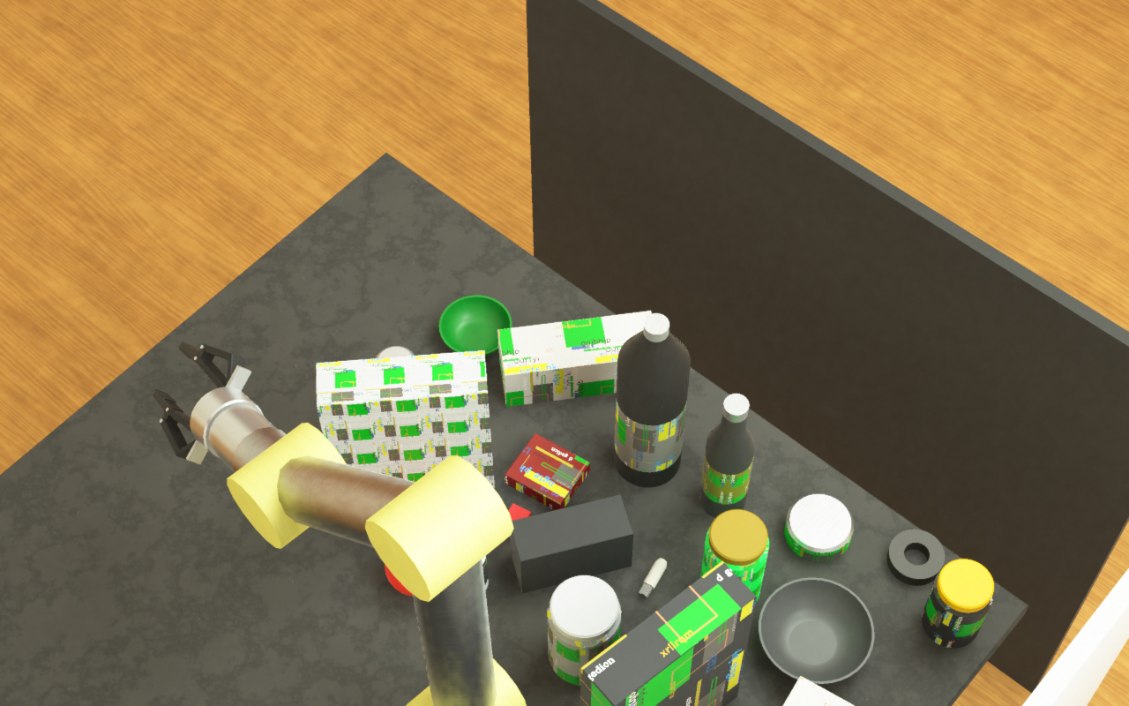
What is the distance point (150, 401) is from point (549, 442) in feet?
1.776

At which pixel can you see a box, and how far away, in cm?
(547, 472), 230.1 cm

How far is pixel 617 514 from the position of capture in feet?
7.202

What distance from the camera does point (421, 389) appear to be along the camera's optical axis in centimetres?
204.4

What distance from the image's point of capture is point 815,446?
301.1 cm

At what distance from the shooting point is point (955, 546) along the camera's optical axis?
2.910 metres

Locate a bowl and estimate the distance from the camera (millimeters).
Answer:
(816, 630), 2200 millimeters

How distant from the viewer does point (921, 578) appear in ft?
7.289

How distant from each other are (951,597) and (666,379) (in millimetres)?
422

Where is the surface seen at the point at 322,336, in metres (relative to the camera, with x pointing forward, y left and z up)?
(2.448, 0.332, 0.022)

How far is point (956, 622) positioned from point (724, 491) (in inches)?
12.69

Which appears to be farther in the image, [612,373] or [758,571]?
[612,373]

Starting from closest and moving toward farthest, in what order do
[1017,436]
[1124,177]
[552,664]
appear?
[552,664], [1017,436], [1124,177]

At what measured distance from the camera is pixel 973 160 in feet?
12.166

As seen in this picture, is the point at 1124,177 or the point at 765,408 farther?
the point at 1124,177

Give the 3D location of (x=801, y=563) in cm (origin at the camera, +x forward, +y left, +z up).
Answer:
(225.5, -29.9, -26.6)

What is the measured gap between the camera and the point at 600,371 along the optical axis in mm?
2347

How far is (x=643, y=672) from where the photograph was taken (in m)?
1.878

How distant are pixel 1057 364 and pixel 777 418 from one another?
2.308 feet
